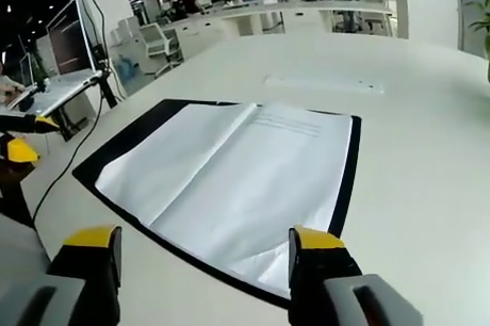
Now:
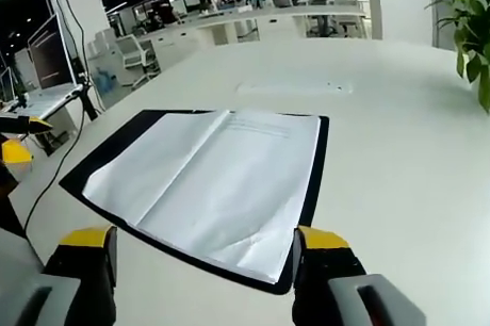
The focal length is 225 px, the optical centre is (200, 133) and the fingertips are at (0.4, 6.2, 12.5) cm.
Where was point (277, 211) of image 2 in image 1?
[307, 218]
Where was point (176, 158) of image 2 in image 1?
[197, 152]
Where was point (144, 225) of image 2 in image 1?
[158, 226]
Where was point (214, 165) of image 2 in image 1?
[239, 163]
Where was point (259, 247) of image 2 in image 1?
[284, 260]
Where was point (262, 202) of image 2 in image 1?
[292, 206]
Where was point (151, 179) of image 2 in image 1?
[169, 175]
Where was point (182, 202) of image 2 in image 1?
[202, 203]
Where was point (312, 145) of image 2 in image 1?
[344, 146]
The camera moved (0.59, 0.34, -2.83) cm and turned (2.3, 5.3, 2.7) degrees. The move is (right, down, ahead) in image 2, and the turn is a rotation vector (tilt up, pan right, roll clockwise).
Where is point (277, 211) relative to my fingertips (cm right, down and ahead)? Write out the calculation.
In image 1: (307, 218)
Lens distortion: too large to triangulate
Depth ≈ 23.2 cm
Right of the camera ≈ 8.7 cm
Down from the camera ≈ 8.8 cm
Offset = (right, down, depth) - fingertips = (8.7, 8.8, 23.2) - (0.4, 6.2, 12.5) = (8.3, 2.6, 10.7) cm
Between the fingers? no
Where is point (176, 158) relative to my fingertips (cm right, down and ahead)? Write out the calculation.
In image 1: (197, 152)
Lens distortion: small
With the camera's turn undone = (197, 152) rotated by (-2.3, -5.3, -2.7) degrees = (177, 162)
Parallax in y = 162 - 158 = 4 px, too small to triangulate
Depth ≈ 38.1 cm
Right of the camera = (x - centre x) × depth / focal length = (176 - 200) × 38.1 / 225 = -4.1 cm
Down from the camera = (y - centre y) × depth / focal length = (158 - 133) × 38.1 / 225 = 4.2 cm
Offset = (right, down, depth) - fingertips = (-4.1, 4.2, 38.1) - (0.4, 6.2, 12.5) = (-4.5, -2.0, 25.6) cm
Between the fingers? no
